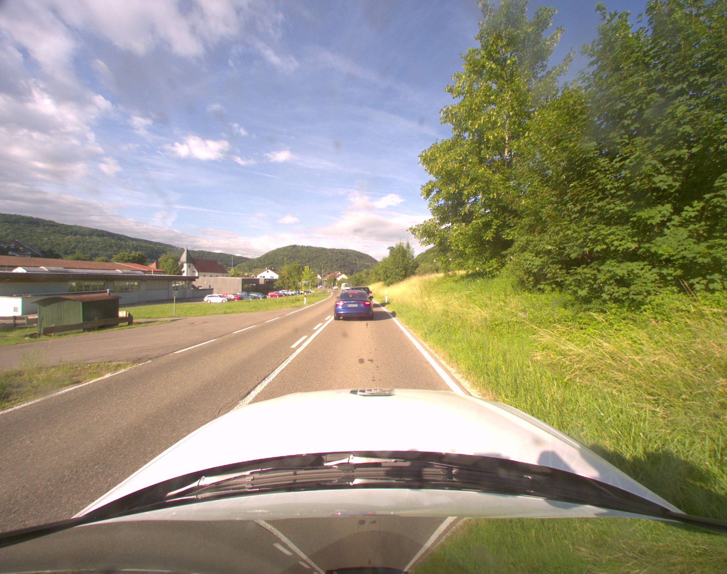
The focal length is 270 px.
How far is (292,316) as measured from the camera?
48.4 feet

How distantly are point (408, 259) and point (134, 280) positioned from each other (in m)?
47.9

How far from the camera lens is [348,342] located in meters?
7.50

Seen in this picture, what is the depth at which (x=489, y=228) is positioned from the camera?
12785 mm

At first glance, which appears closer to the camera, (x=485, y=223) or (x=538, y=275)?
(x=538, y=275)

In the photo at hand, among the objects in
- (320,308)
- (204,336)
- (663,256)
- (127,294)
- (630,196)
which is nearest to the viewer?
(663,256)

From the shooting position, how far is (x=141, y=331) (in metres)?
12.0

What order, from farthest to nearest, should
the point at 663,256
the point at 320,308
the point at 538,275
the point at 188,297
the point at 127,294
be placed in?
the point at 188,297 > the point at 127,294 > the point at 320,308 > the point at 538,275 > the point at 663,256

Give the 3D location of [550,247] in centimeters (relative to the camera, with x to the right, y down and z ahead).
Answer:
(527, -107, 786)

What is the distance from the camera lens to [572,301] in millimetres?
7794

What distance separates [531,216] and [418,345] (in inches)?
239

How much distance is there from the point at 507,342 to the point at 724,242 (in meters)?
4.70

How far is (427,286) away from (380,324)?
1721 cm

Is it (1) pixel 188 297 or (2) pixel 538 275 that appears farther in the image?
(1) pixel 188 297

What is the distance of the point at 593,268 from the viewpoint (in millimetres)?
7302

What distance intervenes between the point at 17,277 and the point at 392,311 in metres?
45.0

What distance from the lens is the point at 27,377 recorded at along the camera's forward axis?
521cm

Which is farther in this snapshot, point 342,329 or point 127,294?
point 127,294

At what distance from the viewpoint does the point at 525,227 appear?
31.7 ft

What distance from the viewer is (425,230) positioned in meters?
15.8

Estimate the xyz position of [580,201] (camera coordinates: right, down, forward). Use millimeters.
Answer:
(5046, -1969, 6482)

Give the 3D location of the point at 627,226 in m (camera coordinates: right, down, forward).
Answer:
(6.16, -1.39, 6.48)

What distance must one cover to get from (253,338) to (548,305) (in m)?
9.02
